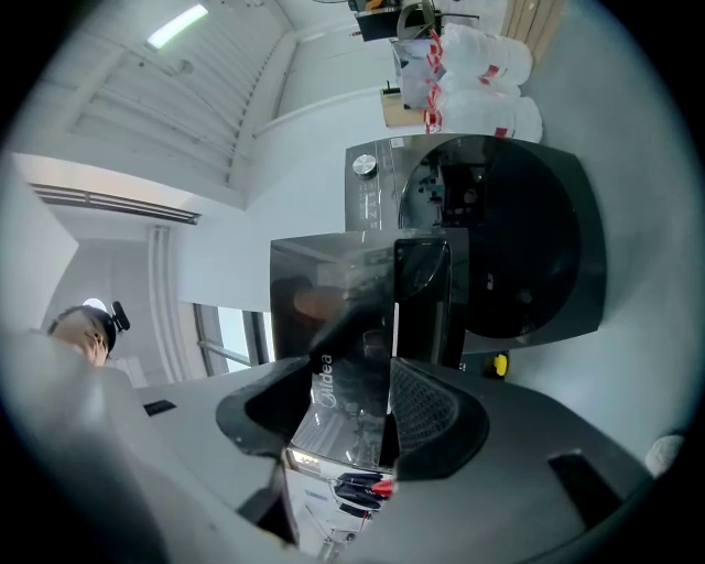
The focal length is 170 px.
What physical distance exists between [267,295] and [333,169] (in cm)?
138.0

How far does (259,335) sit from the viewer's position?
2.025m

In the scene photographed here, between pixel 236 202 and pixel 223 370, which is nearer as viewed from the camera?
pixel 236 202

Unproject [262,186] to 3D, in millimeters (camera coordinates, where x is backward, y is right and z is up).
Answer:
(-1573, -987, 1016)

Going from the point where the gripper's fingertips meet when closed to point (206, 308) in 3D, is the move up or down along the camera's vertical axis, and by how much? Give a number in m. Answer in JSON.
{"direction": "down", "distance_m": 0.507}

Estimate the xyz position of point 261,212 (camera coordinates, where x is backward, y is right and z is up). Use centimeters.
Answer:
(-157.7, -96.3, 70.9)

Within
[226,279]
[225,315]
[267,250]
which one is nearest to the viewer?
[267,250]

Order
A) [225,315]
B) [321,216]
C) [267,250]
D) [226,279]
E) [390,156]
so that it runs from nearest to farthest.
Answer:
[390,156]
[321,216]
[267,250]
[226,279]
[225,315]

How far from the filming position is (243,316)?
1.992 meters

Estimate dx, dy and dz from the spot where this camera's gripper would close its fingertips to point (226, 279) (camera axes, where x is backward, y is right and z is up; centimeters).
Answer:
(-165.8, -153.9, 4.5)

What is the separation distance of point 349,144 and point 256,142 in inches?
53.99

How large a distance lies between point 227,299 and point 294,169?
1.698 metres

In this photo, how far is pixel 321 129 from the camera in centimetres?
137.3

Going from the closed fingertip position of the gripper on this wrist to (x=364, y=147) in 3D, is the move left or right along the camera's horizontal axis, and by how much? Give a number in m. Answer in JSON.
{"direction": "right", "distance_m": 0.040}

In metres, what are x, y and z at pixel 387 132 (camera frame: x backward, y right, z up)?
(-1.201, 0.316, 1.316)

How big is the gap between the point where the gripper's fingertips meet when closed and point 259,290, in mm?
1788

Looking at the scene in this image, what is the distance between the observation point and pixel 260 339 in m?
2.030

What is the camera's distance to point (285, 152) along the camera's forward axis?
4.882 feet

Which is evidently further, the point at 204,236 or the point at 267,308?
the point at 204,236

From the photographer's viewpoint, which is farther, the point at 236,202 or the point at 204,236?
the point at 204,236

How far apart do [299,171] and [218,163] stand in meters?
1.107

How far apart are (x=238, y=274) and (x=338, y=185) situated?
1.459 metres

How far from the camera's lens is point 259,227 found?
5.207ft

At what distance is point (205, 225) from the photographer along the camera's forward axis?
6.231 ft

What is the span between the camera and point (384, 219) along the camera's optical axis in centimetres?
36.9

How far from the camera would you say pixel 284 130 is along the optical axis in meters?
1.497

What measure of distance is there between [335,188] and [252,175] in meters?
1.154
